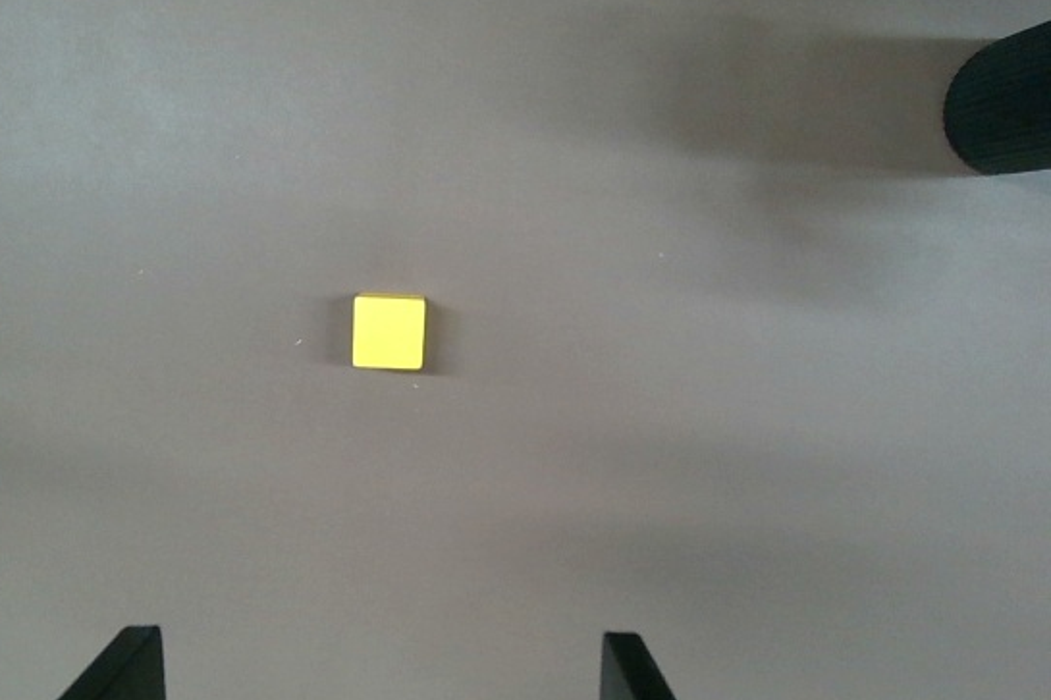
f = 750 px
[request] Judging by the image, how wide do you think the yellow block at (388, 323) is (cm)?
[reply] My estimate is 4.9 centimeters.
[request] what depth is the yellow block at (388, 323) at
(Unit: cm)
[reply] The camera is 52.5 centimeters from the yellow block at (388, 323).
